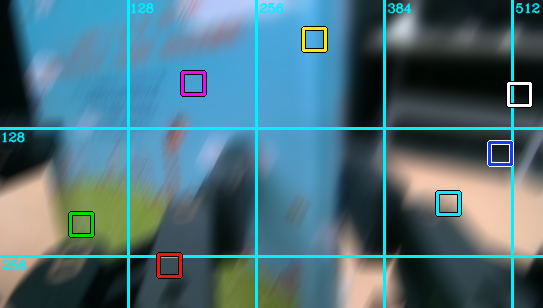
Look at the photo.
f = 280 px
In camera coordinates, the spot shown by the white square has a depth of 1501 mm.
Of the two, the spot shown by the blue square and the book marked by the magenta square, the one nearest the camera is the book marked by the magenta square.
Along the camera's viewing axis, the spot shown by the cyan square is 401 mm out.
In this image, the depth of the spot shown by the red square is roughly 52 mm.
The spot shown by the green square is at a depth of 230 mm.
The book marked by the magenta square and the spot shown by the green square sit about 193 mm from each other.
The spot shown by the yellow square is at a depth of 80 mm.
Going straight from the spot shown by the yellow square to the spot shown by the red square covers 68 mm.
